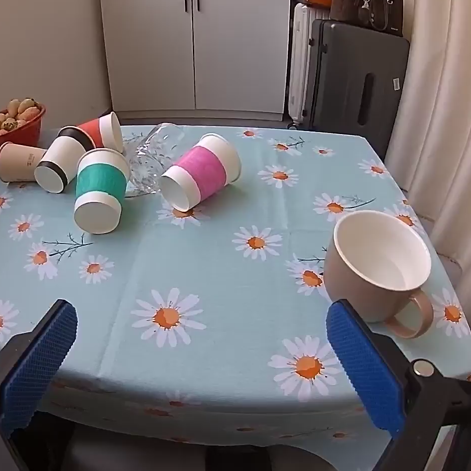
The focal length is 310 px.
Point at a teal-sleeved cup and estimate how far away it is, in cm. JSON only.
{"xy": [98, 198], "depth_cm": 33.5}
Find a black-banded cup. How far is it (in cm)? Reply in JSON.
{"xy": [62, 162], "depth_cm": 42.0}
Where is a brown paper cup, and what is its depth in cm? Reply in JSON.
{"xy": [18, 161], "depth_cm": 43.2}
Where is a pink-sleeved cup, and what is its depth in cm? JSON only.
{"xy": [201, 178], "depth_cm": 37.2}
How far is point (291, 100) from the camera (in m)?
1.54
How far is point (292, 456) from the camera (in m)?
0.47
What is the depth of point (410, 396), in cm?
5.5
